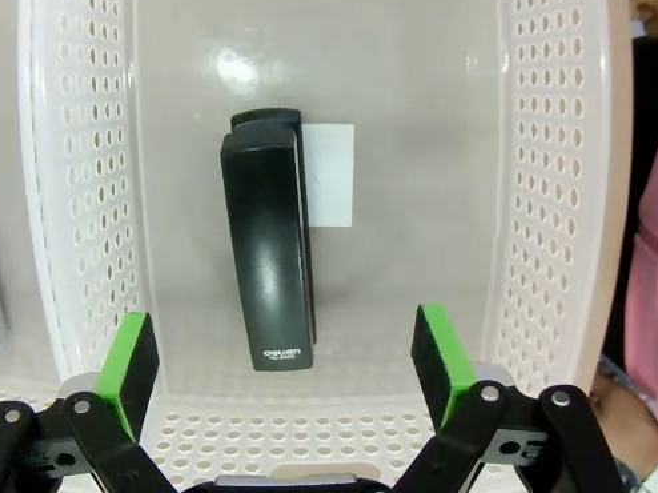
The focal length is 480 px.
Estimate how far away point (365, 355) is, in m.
0.248
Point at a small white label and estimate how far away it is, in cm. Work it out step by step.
Location: (329, 175)
Endpoints: (328, 124), (328, 227)
Apparent size = 227 - 124 = 103 px
True size ≈ 5.0 cm
Distance = focal length * true size / apparent size = 480 * 5.0 / 103 = 23.3 cm
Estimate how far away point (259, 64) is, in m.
0.226
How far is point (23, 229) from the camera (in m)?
0.245
